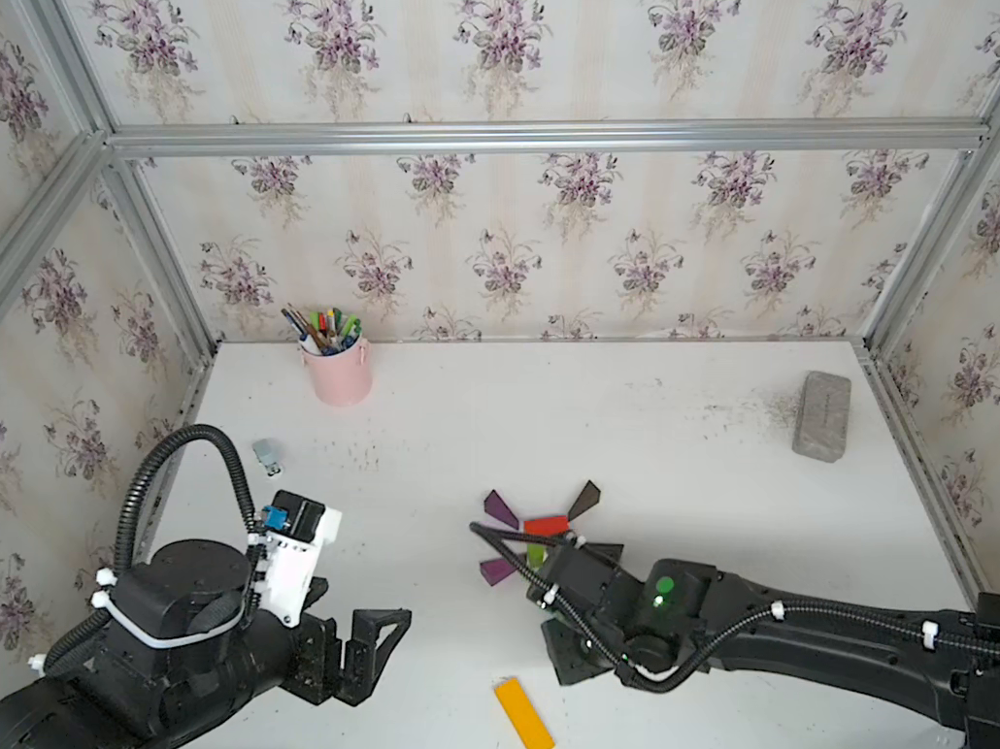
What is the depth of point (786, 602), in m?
0.52
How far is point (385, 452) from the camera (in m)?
1.08
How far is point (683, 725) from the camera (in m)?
0.83
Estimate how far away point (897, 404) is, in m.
1.21
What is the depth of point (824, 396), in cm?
111.8
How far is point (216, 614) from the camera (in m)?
0.41
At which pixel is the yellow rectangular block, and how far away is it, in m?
(533, 735), 0.820 m
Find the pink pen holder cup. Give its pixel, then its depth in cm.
(339, 387), 112.9 cm
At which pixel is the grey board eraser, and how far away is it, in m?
(823, 406), 1.104 m
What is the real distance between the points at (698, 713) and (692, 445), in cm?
39.8
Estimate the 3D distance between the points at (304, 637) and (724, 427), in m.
0.78
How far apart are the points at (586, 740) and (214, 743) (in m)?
0.45
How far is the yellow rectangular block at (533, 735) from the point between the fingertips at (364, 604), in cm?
32.9
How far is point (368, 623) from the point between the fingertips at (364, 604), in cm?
10.3
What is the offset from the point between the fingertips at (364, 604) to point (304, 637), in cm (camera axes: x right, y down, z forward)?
-2.0, -0.4, -10.2
